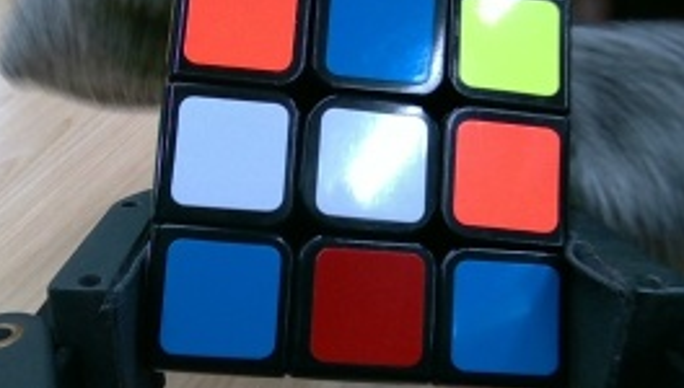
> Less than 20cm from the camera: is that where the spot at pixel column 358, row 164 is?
Yes.
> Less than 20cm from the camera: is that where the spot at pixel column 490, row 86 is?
Yes.
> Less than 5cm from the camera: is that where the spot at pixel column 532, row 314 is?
No.
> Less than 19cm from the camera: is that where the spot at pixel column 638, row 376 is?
Yes.
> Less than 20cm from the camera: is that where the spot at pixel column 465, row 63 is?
Yes.
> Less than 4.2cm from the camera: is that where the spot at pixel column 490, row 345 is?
No.
